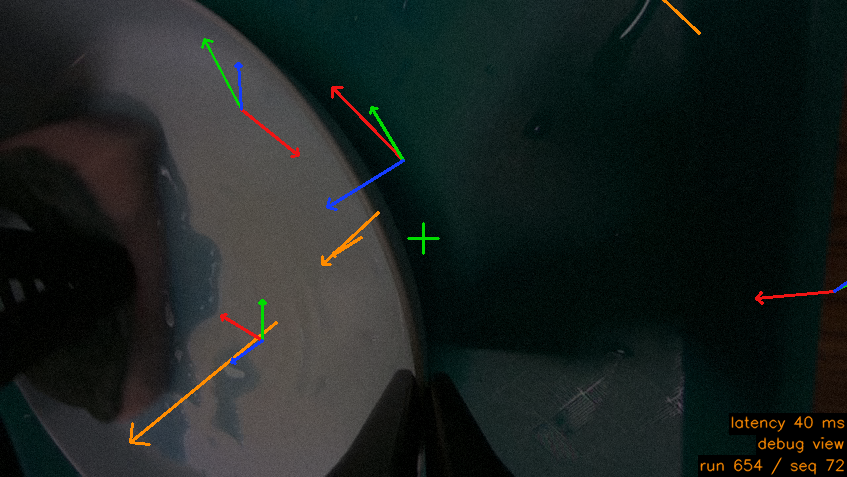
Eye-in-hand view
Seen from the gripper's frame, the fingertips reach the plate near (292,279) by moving 3.6 cm to the left, 1.0 cm up and 3.4 cm forward.
